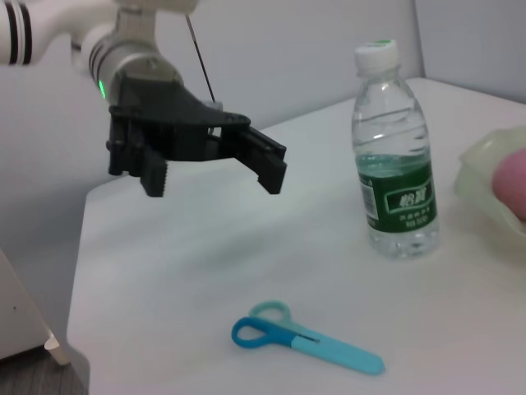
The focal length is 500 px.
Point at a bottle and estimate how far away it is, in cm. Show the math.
Position in the image: (395, 157)
Opposite edges: (374, 43), (409, 256)
Apparent size = √((409 − 374)² + (256 − 43)²) = 216 px
Actual size ≈ 17.5 cm
Depth = focal length × actual size / apparent size = 500 × 17.5 / 216 = 40.5 cm
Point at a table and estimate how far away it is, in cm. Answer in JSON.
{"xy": [271, 259], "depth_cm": 47.8}
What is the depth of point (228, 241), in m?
0.530
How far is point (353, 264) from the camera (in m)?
0.437
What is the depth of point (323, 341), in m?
0.356
